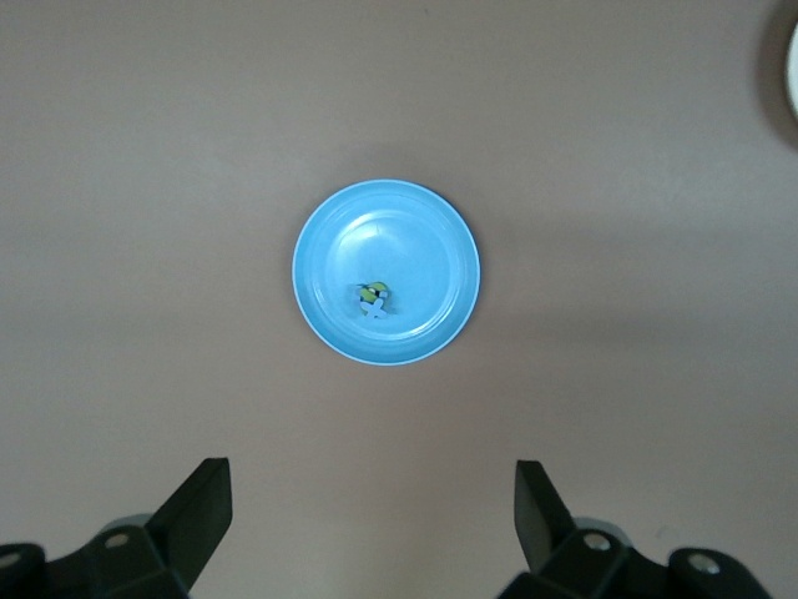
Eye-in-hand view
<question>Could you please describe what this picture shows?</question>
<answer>A round blue plate with a small green and light blue object on it sits on a plain greyish-beige surface, with two black gripper fingers at the bottom and the edge of a pale object at the upper right.</answer>
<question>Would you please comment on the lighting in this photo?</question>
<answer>The lighting is soft and somewhat dim, with a bright reflection on the shiny blue surface.</answer>
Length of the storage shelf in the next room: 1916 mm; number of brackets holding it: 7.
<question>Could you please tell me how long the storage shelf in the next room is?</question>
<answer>1916 mm</answer>
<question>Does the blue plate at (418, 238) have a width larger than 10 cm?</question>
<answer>Yes</answer>
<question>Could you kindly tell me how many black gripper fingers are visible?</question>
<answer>Two gripper fingers</answer>
